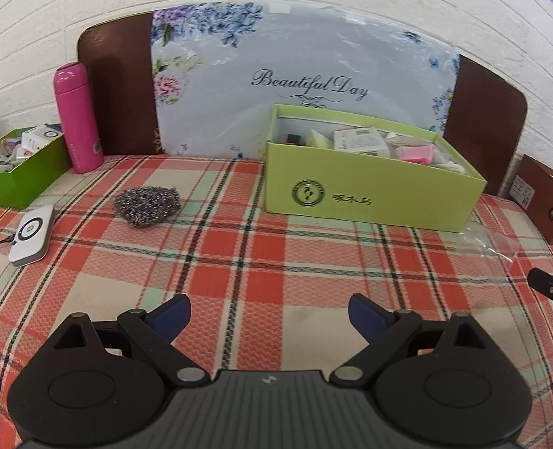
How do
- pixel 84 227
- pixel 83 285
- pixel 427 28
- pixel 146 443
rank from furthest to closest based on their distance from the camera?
pixel 427 28
pixel 84 227
pixel 83 285
pixel 146 443

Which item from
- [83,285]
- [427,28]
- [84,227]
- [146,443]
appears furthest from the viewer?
[427,28]

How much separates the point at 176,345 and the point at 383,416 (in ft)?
0.583

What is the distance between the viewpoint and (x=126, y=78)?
34.2 centimetres

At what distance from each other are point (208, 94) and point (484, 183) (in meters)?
0.407

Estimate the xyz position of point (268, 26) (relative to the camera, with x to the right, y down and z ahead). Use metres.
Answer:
(-0.009, -0.280, 0.301)

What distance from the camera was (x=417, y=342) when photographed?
83 millimetres

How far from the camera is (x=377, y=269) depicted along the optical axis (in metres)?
0.258

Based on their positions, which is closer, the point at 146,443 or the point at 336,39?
the point at 146,443

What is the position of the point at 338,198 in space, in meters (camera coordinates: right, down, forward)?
(0.069, -0.029, 0.293)

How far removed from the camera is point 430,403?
43mm

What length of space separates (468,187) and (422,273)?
125 millimetres

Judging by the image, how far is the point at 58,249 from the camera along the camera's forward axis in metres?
0.230

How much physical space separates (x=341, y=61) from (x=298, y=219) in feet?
0.797

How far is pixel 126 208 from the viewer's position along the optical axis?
0.245 meters

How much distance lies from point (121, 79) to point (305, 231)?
1.262 ft

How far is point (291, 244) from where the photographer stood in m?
0.276

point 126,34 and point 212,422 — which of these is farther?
point 126,34

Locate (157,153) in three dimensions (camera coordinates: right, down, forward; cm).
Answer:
(-21.1, -12.8, 43.3)

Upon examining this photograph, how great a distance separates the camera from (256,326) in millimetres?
203

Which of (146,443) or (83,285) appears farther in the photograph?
(83,285)

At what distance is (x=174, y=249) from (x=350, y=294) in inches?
6.96

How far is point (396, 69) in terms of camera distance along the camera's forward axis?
1.075ft
